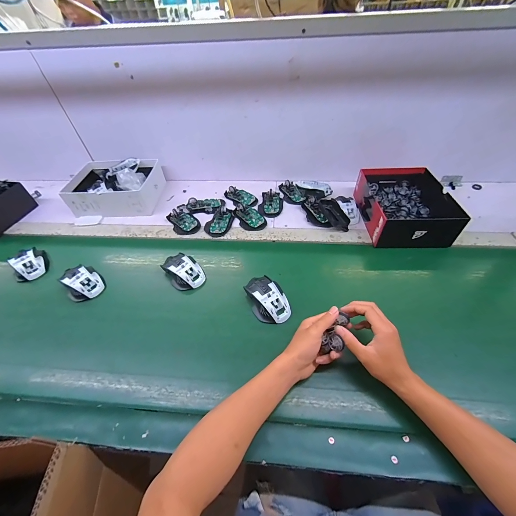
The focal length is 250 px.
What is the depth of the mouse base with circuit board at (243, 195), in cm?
77.3
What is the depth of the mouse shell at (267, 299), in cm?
51.5
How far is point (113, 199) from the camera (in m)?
0.736
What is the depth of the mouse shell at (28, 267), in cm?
60.6
